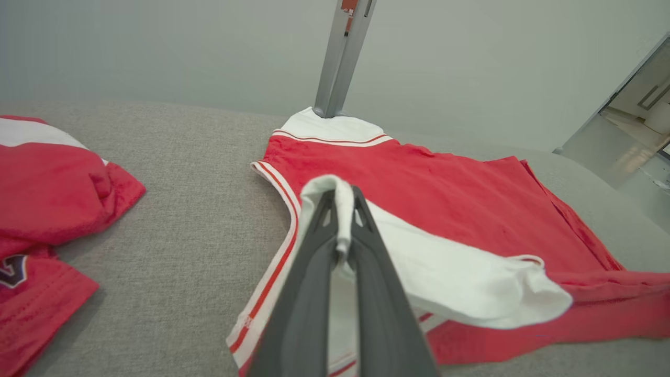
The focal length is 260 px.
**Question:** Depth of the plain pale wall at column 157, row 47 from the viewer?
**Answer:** Roughly 49.4 cm.

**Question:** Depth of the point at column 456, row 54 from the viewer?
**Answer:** Roughly 63.5 cm.

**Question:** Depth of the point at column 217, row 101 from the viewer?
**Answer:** Roughly 59.6 cm.

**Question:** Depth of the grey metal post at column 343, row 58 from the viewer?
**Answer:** Roughly 59.3 cm.

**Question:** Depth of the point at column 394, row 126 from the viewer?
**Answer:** Roughly 75.7 cm.

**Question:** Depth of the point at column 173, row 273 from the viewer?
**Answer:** Roughly 16.0 cm.

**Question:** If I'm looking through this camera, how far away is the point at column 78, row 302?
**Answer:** Somewhere near 12.3 cm.

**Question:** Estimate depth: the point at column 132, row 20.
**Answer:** 45.3 cm from the camera.

